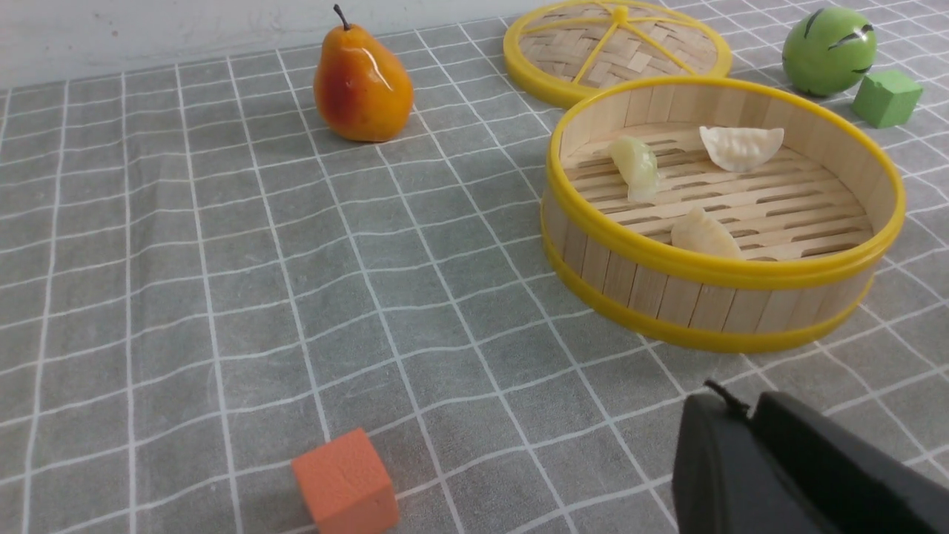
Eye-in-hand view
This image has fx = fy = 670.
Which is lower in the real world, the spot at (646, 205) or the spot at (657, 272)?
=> spot at (646, 205)
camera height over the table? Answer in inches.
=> 11.8
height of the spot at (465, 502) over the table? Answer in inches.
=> 0.0
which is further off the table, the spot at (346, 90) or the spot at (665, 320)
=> spot at (346, 90)
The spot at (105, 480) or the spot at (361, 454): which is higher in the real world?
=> spot at (361, 454)
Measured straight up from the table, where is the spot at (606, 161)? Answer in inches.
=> 1.1
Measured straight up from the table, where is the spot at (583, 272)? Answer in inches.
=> 0.8
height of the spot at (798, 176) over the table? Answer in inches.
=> 1.2
